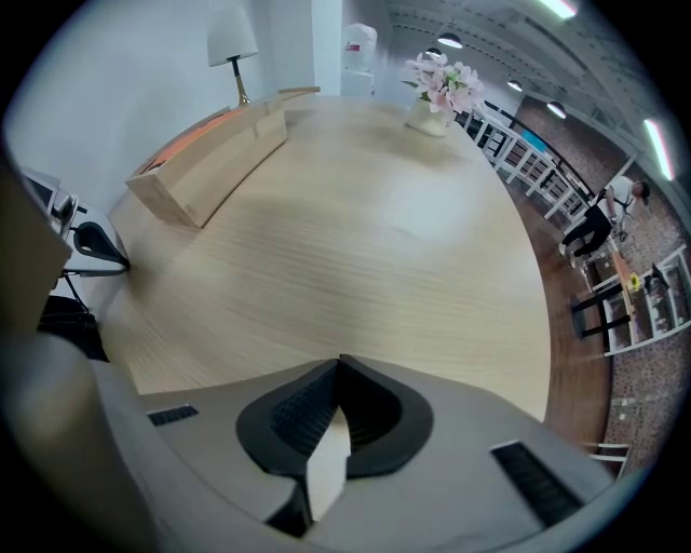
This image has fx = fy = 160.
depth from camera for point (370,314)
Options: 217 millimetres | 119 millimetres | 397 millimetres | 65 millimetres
119 millimetres
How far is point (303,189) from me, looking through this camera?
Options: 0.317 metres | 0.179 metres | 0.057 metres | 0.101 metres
0.179 metres
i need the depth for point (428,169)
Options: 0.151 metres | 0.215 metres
0.215 metres
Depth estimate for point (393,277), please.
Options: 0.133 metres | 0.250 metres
0.133 metres
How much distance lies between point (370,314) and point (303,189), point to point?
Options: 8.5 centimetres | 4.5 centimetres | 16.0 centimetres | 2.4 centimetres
16.0 centimetres
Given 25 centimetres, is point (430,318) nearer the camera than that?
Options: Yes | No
Yes
